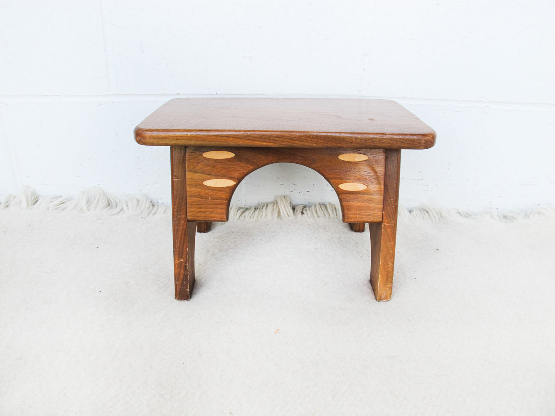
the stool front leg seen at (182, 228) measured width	3.0 cm.
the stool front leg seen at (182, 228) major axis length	19.5 cm.
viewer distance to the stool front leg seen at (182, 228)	83.1 cm.
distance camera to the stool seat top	79.5 cm.
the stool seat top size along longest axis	35.6 cm.
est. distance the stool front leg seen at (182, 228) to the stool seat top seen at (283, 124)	18.3 cm.
